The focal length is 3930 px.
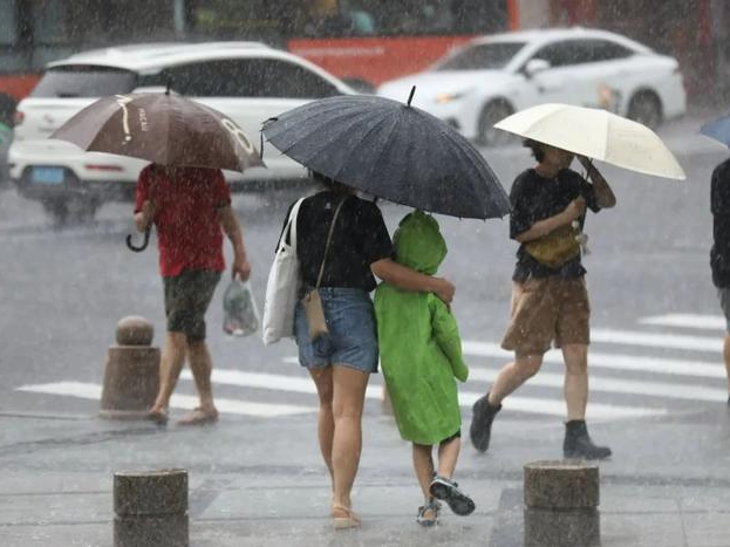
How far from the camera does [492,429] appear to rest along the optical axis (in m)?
23.4

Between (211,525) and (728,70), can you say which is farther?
(728,70)

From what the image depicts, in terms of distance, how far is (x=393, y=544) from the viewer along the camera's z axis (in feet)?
53.1

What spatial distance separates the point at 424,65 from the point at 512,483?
3964 cm

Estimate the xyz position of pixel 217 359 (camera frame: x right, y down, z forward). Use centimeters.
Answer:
(-111, 64, 2946)

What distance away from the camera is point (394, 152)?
53.3 ft

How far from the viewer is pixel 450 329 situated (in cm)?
1692

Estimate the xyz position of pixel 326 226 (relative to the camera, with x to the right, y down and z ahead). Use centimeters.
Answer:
(-16, -20, 1661)

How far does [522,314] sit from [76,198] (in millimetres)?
24443

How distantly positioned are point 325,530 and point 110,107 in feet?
17.7

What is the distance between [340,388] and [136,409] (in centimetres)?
747

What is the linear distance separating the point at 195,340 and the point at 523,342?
2988mm

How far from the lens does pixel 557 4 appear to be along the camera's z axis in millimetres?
65302

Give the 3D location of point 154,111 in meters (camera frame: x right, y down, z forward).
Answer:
(-1.16, -0.89, 21.58)

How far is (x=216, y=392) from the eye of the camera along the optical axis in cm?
2672

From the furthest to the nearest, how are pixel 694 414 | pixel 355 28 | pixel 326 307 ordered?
pixel 355 28
pixel 694 414
pixel 326 307

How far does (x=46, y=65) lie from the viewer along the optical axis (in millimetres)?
53140

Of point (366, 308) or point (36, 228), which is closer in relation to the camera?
point (366, 308)

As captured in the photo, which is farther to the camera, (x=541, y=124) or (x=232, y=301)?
(x=232, y=301)

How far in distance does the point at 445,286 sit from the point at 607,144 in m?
2.66

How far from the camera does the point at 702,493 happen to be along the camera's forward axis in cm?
1842

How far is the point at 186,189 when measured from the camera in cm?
2236

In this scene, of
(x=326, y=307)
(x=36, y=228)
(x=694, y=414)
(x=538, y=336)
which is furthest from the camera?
(x=36, y=228)
